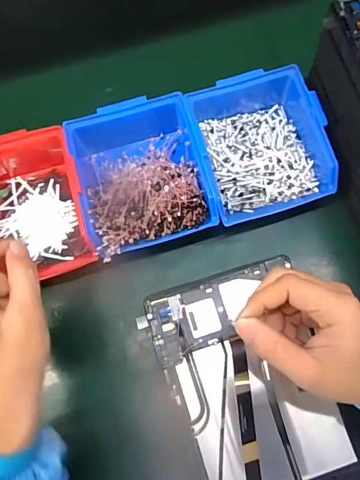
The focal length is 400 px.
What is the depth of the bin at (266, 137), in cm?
41.3
